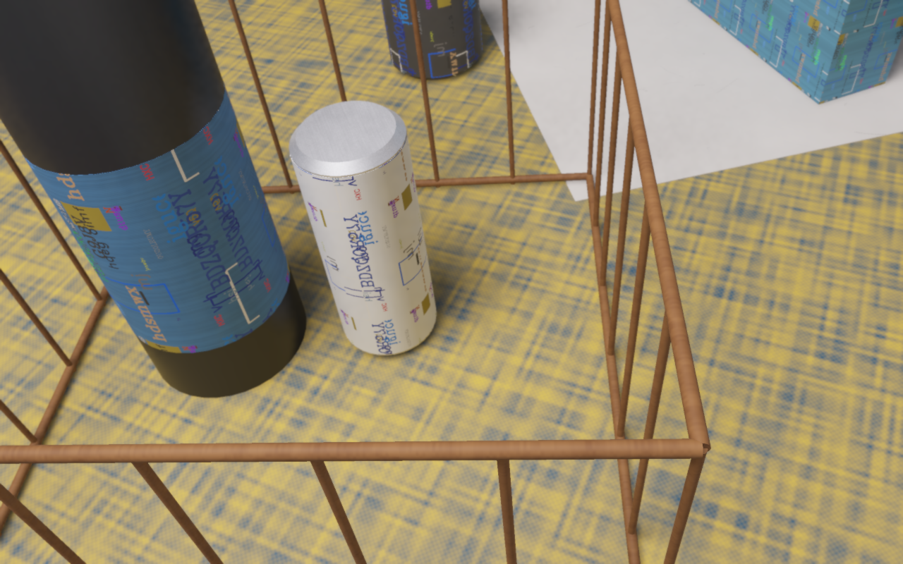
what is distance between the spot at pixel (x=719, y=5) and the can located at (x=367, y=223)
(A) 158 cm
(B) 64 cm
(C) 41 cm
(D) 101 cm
(C)
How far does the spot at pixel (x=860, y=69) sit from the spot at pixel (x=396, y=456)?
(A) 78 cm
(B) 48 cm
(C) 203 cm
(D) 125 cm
(B)
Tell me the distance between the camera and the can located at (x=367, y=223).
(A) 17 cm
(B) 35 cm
(B)
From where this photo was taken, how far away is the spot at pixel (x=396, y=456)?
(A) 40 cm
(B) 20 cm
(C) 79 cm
(B)
